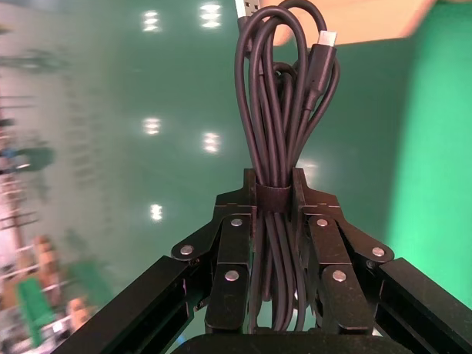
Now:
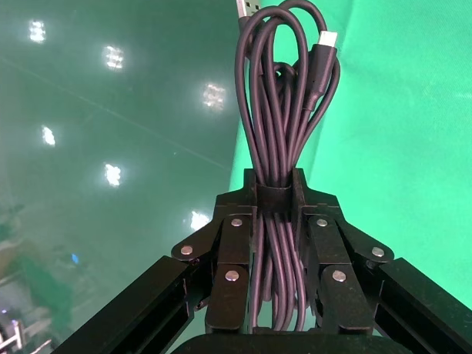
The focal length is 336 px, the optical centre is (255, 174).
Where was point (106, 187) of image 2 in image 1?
hidden
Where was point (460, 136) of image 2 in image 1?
out of view
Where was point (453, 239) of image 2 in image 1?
out of view
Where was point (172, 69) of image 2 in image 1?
hidden
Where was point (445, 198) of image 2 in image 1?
out of view
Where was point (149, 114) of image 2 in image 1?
hidden
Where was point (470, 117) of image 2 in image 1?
out of view
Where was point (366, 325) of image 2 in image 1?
on the gripper
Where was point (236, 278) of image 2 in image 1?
on the gripper
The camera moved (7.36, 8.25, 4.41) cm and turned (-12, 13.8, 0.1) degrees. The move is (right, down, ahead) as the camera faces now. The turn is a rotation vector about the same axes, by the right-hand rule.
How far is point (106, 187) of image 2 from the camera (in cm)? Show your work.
In image 1: hidden, so can't triangulate
Depth ≈ 69.3 cm
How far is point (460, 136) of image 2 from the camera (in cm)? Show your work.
In image 1: out of view, so can't triangulate
Depth ≈ 33.1 cm
